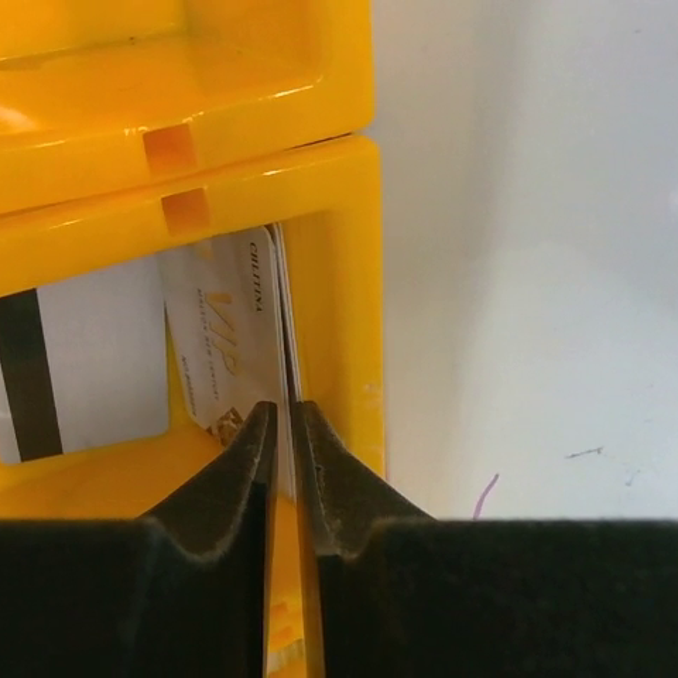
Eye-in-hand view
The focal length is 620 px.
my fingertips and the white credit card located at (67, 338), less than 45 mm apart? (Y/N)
N

